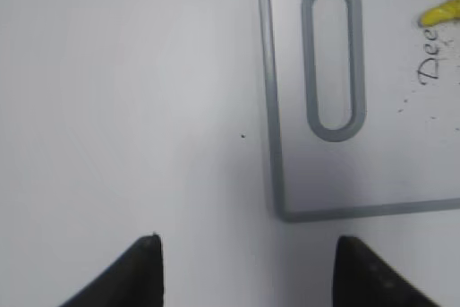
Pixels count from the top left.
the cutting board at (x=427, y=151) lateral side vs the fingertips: right
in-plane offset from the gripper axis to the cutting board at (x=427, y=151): right 0.13 m and down 0.04 m
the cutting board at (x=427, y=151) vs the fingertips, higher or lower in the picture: higher
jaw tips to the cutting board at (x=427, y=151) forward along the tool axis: 0.19 m
